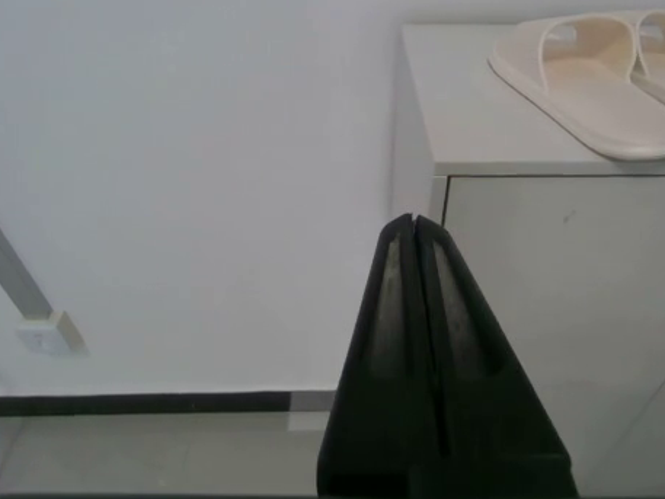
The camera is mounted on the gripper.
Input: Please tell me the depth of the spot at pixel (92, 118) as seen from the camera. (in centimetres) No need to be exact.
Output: 53
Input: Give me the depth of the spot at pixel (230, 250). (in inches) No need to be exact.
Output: 25
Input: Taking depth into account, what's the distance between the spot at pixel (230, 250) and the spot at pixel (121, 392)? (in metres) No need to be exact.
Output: 0.39
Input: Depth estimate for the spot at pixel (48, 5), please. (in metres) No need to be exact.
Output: 0.47
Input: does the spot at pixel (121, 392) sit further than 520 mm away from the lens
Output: Yes.
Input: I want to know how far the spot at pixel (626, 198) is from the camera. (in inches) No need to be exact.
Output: 11
